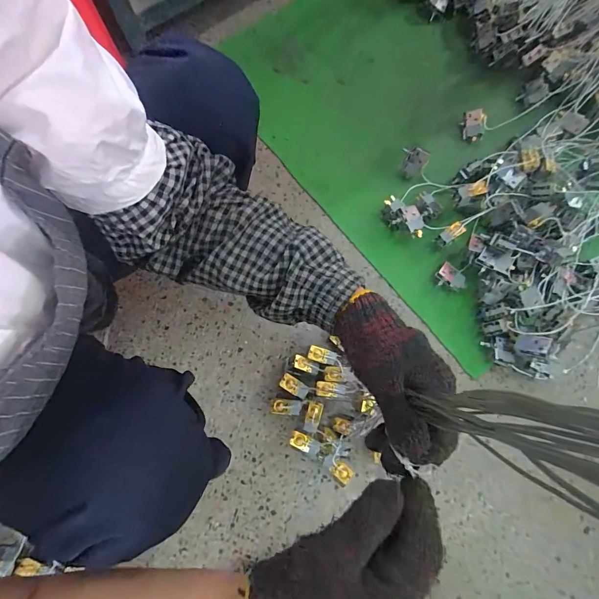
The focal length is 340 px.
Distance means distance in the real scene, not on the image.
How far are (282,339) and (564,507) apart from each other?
54.9cm

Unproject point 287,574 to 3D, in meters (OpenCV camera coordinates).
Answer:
(-0.008, 0.178, 0.220)

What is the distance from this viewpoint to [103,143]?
207 mm

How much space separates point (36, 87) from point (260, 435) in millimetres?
553

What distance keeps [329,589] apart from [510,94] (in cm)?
90.1

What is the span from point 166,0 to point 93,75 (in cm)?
71.2

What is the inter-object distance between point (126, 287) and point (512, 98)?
87.5 centimetres

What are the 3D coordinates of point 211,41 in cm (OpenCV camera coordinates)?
(-18.7, -55.0, 72.7)

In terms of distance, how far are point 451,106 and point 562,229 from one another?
35.0 centimetres

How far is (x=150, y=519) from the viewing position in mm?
289

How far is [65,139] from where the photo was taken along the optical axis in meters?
0.193

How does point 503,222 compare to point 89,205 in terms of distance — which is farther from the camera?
point 503,222

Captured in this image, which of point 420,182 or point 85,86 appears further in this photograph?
point 420,182

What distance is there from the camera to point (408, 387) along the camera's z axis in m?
0.249

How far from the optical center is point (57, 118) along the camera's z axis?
0.186 m

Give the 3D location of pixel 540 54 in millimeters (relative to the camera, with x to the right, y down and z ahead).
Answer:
(476, -486, 674)

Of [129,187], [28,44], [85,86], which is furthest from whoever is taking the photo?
[129,187]

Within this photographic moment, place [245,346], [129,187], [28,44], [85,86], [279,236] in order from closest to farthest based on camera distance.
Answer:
[28,44]
[85,86]
[129,187]
[279,236]
[245,346]

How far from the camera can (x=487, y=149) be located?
0.707 m

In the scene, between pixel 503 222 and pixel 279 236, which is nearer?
pixel 279 236

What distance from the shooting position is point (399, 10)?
0.768 meters

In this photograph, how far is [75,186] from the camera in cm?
22.4

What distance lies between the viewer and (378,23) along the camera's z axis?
785mm
